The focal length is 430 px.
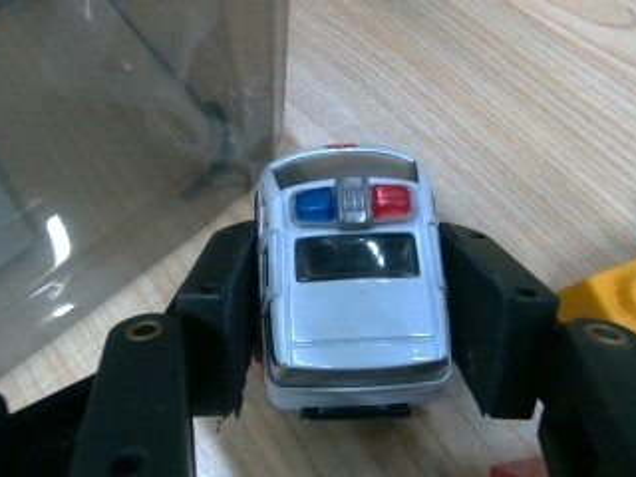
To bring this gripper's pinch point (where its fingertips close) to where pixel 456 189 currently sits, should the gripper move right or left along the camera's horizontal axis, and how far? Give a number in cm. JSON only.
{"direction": "right", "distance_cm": 3.4}

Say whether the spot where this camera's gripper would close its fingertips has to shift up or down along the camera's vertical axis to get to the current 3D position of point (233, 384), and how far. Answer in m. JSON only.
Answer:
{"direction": "down", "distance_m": 0.019}

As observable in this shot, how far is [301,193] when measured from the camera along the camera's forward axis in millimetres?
81

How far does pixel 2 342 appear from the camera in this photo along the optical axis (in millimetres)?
106

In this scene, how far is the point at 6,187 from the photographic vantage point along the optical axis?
12.0 cm

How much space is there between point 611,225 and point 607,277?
33 millimetres

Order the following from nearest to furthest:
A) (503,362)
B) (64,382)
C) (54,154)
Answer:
1. (503,362)
2. (64,382)
3. (54,154)

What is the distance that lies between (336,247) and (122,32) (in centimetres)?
11.6

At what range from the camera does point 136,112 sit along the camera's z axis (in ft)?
0.425

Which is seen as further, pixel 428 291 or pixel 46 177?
pixel 46 177

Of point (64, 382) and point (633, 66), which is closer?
point (64, 382)

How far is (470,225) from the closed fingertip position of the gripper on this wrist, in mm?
38

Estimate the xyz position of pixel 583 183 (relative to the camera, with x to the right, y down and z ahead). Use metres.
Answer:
(0.074, -0.015, 0.123)

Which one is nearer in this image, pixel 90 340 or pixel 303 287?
pixel 303 287

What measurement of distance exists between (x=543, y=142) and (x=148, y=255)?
11.7 centimetres

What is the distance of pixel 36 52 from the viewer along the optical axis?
0.450 ft

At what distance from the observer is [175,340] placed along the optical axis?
0.206 feet

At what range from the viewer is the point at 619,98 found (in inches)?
5.22

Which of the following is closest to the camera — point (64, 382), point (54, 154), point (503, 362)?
point (503, 362)

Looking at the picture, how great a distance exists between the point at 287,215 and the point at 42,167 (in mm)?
87

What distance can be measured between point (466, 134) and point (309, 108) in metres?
0.047

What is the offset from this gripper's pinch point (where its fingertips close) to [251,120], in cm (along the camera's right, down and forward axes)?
(-2.5, -4.2, 1.6)

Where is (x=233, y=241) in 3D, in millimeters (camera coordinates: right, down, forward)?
(-17, 1, 86)

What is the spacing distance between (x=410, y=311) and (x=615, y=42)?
0.128 metres

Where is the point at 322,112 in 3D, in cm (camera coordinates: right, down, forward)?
(0.1, -3.8, 13.1)

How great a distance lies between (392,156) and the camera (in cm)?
8.7

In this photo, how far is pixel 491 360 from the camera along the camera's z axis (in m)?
0.073
